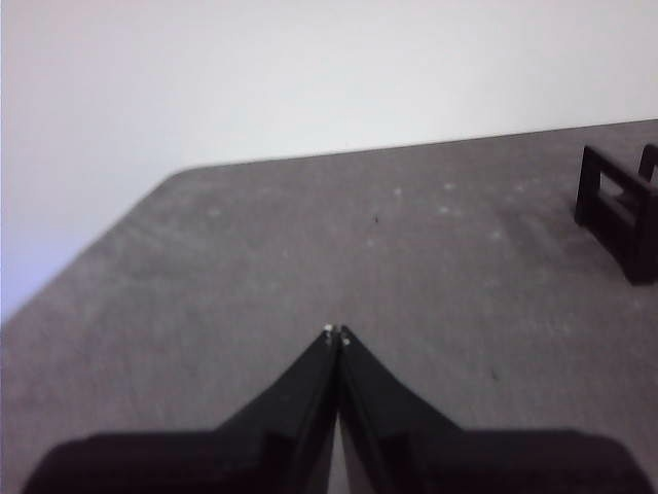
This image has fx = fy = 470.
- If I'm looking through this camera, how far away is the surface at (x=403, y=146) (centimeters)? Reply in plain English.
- The surface at (x=403, y=146) sits 76.6 centimeters from the camera.
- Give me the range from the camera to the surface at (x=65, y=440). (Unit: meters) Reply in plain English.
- From where the picture was taken, the surface at (x=65, y=440) is about 0.300 meters away.
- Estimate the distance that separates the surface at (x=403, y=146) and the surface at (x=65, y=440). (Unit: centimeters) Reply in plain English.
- From the surface at (x=403, y=146) to the surface at (x=65, y=440) it is 61.8 centimeters.
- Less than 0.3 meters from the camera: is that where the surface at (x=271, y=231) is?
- No.
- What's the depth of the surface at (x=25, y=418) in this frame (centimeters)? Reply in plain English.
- The surface at (x=25, y=418) has a depth from the camera of 32.1 centimeters.
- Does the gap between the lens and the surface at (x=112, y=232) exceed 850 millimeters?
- No.
